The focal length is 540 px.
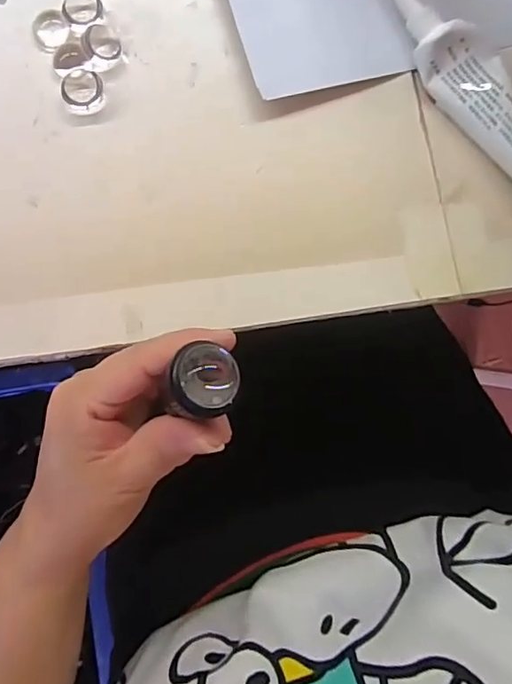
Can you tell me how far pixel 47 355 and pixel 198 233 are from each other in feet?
0.309

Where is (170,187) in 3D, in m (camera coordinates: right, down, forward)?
(-0.043, -0.078, 0.256)

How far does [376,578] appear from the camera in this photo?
12.29 inches

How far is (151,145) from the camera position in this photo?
0.830 feet

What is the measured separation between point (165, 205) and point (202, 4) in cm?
11.2

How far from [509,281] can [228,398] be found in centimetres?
16.8

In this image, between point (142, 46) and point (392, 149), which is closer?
point (142, 46)

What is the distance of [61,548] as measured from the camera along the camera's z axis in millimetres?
249

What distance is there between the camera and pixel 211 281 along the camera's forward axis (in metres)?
0.264

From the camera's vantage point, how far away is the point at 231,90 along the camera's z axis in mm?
260

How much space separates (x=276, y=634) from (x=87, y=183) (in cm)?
23.8

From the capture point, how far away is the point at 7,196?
0.799 feet

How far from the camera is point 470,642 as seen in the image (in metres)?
0.261

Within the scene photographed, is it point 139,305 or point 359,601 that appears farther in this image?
point 359,601

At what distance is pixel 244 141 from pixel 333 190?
5.2 cm

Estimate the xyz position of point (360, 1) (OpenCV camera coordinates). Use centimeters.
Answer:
(5.5, -17.8, 26.3)

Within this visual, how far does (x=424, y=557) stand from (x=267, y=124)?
0.768ft

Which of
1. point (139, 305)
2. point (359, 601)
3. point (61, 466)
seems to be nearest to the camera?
point (61, 466)

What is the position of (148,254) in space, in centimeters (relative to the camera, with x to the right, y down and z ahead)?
(-5.4, -4.5, 25.7)

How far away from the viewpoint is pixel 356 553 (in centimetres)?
32.6

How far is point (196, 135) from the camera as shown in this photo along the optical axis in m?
0.257

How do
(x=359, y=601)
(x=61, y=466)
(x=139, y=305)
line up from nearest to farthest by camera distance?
1. (x=61, y=466)
2. (x=139, y=305)
3. (x=359, y=601)

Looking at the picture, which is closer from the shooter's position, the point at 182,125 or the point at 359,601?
the point at 182,125
